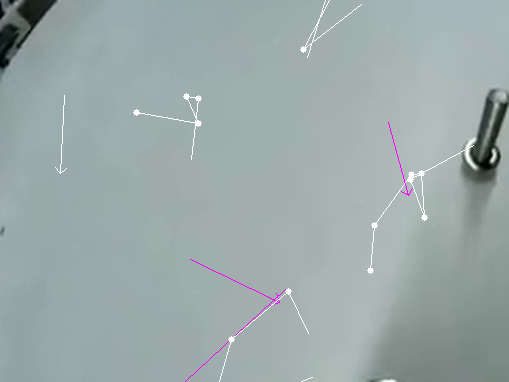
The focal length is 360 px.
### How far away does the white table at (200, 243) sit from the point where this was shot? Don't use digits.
Twenty-one centimetres.

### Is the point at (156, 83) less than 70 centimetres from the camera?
Yes.

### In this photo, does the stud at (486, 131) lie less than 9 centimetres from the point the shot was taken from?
No.

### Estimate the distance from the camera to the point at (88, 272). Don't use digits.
Twenty-five centimetres.

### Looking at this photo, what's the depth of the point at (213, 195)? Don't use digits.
Twenty-two centimetres.

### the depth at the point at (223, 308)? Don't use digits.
Nineteen centimetres.

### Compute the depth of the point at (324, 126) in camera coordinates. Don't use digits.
Twenty-one centimetres.

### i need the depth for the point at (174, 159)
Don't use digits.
Twenty-five centimetres.

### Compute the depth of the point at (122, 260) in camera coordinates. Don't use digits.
Twenty-four centimetres.

